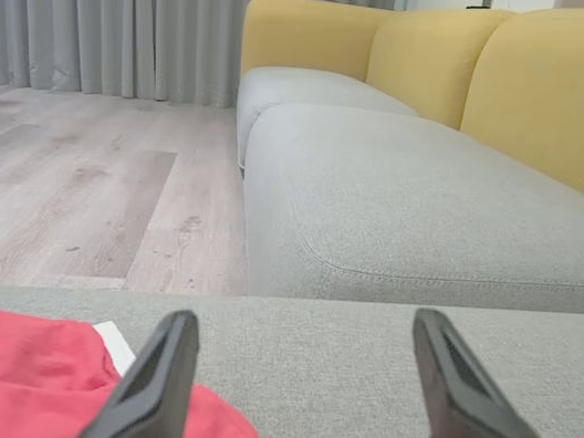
How far apart are the point at (447, 157) and the point at (90, 211) in real space, point to point?
1.01 m
does the point at (254, 186) sit closer to the lens than the point at (360, 48) does
yep
What's the range from the camera to the point at (90, 211)?
1.54 m
